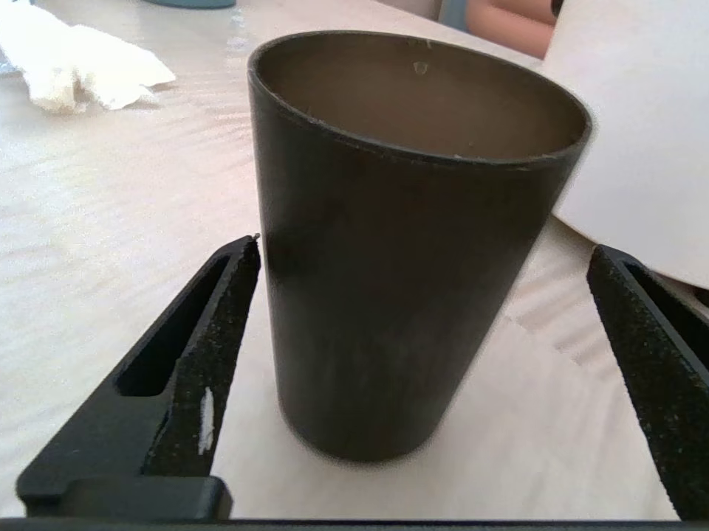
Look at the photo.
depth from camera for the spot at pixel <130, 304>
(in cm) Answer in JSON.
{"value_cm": 23.1}
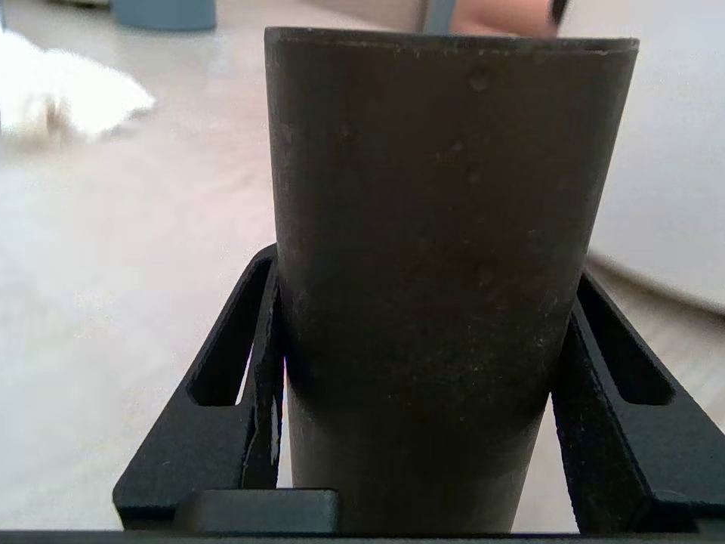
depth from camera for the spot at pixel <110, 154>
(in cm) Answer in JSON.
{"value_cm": 36.5}
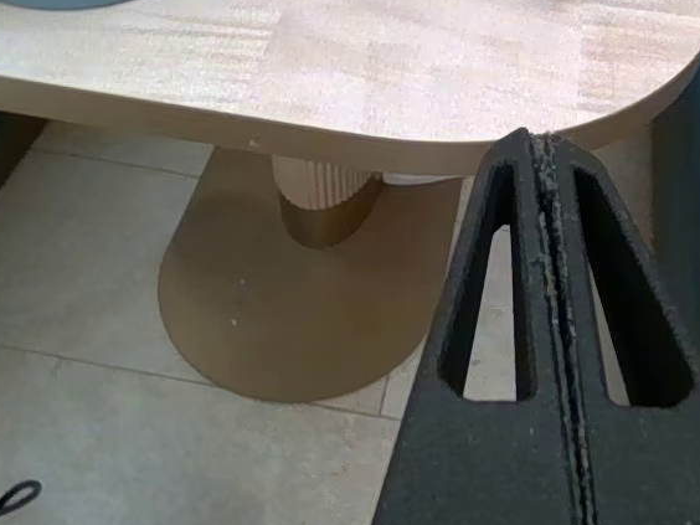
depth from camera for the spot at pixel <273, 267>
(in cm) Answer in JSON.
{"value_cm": 111.1}
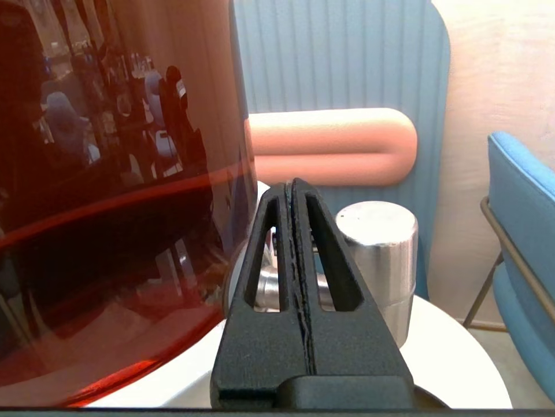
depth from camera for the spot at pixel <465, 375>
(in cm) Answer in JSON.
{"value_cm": 36.7}
